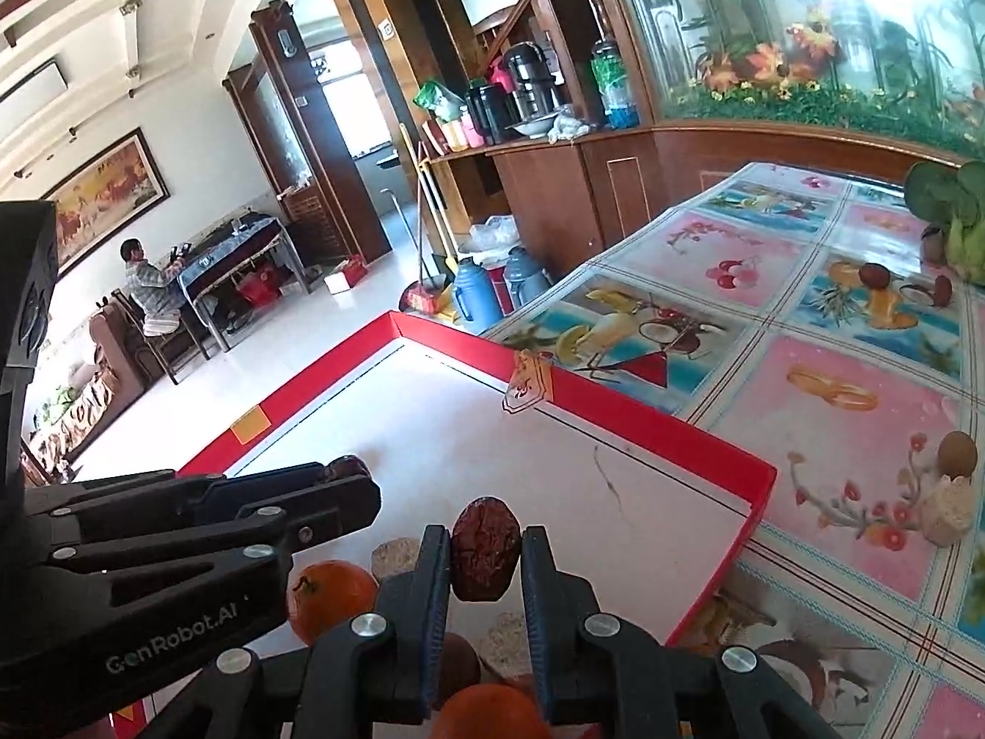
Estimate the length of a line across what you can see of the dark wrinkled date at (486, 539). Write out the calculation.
Real span ≈ 2.7 cm
Edge pixels: (486, 497), (486, 600)
Apparent span = 600 − 497 = 103 px
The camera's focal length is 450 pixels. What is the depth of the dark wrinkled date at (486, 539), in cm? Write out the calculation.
Depth = focal length × real span ÷ apparent span = 450 × 2.7 ÷ 103 = 11.8 cm
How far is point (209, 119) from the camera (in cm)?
320.8
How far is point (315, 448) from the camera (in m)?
0.257
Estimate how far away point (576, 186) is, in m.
1.288
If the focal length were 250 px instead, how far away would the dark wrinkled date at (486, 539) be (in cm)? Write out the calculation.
Depth = focal length × real span ÷ apparent span = 250 × 2.7 ÷ 103 = 6.6 cm
